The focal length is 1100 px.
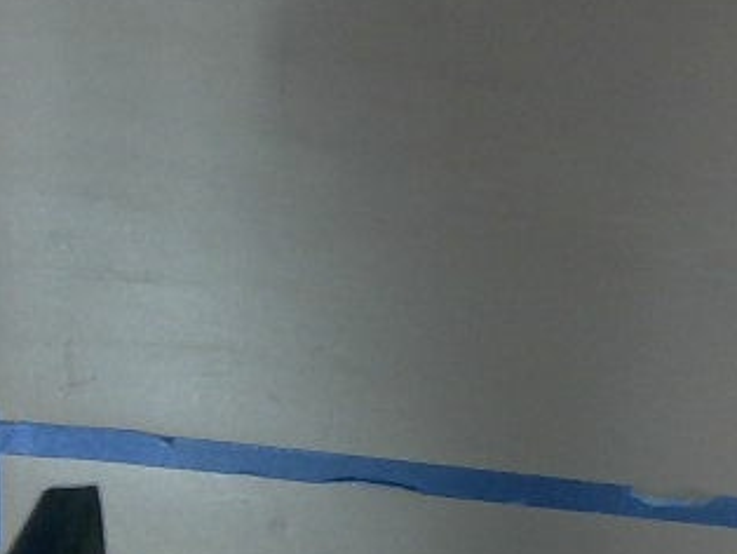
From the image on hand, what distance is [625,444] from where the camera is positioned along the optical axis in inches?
11.52

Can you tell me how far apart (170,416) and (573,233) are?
4.55 inches

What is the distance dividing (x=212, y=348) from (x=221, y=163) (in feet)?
0.164

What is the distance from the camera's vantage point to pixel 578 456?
29.4 centimetres

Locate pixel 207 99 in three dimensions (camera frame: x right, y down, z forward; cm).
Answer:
(-3.8, -4.2, 25.9)

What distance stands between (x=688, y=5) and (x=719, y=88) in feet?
0.069

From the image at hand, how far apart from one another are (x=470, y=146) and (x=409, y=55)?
0.087 ft

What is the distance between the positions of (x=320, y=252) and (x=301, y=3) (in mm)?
61

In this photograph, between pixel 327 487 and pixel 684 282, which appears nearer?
pixel 684 282

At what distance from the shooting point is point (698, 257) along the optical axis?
0.272m

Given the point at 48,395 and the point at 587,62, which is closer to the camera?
the point at 587,62

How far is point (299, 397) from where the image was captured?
289mm

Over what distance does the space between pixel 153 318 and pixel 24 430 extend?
0.050m

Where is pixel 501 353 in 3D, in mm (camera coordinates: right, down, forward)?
(34, 20, 283)

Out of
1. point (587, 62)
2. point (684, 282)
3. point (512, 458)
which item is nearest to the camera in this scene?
point (587, 62)

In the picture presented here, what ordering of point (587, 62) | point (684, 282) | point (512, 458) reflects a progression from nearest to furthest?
1. point (587, 62)
2. point (684, 282)
3. point (512, 458)

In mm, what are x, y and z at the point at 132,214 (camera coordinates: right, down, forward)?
(-58, -15, 271)

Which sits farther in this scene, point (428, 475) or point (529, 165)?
point (428, 475)

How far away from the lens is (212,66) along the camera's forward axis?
0.256m

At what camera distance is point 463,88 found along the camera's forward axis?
0.257m

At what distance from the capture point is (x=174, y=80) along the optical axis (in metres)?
0.258

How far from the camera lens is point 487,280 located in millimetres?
276

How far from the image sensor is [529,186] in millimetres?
266
